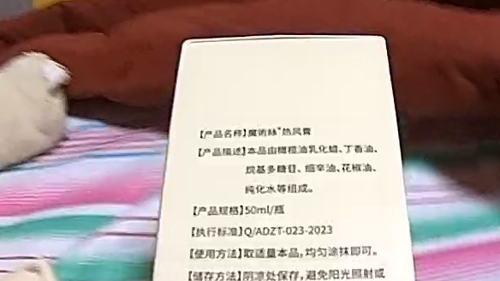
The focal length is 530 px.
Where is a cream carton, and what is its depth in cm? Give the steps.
Position in the image: (285, 231)
Edge pixels: (155, 252), (412, 252)
Size in the image = 412 - 155 = 257 px
Real size ~ 4.8 cm
Distance from the camera = focal length * real size / size in the image = 530 * 4.8 / 257 = 9.9 cm
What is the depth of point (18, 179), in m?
0.284
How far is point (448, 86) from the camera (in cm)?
22.5
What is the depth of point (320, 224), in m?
0.099
